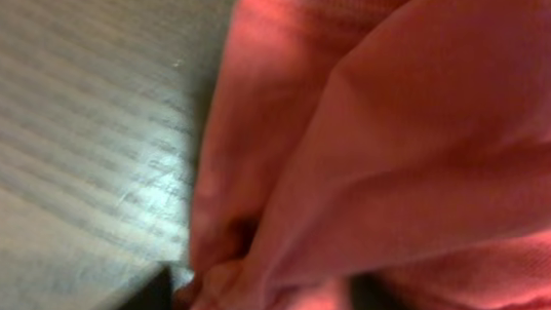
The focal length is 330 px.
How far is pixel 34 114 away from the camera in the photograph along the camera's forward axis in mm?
99

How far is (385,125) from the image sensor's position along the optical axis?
0.090 meters

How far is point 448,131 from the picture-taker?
0.090 meters

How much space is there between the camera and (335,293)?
10.4 centimetres

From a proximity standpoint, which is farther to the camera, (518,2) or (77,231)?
(77,231)

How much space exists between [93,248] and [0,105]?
5.4 cm

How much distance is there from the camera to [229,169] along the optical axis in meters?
0.098

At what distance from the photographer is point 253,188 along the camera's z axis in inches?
3.87

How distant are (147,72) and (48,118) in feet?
0.113

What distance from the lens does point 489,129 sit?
0.089m

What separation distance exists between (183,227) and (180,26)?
63 mm

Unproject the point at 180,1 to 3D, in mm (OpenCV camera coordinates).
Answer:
(-27, -43, 92)

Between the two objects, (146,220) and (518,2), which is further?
(146,220)

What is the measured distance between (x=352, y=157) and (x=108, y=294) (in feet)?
0.322

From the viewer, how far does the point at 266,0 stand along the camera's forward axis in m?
0.091

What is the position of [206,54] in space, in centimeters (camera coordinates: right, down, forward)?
(-2.0, -2.9, 9.6)

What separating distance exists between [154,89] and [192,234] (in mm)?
47

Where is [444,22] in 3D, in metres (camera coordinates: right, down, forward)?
(0.042, -0.033, 0.085)

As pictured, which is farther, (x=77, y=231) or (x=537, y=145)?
(x=77, y=231)

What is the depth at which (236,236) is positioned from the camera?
99 millimetres
